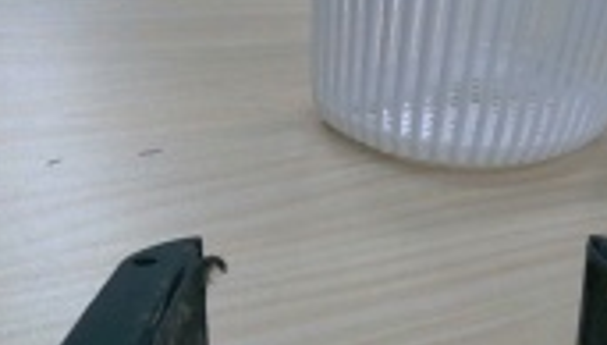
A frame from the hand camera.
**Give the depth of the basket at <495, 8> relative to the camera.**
Roughly 25.2 cm.

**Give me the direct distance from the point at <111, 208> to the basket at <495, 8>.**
About 13.9 cm, straight-line.

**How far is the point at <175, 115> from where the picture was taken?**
Close to 31.5 cm.

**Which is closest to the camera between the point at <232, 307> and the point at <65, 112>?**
The point at <232, 307>.

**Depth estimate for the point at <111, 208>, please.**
Somewhere near 24.8 cm.

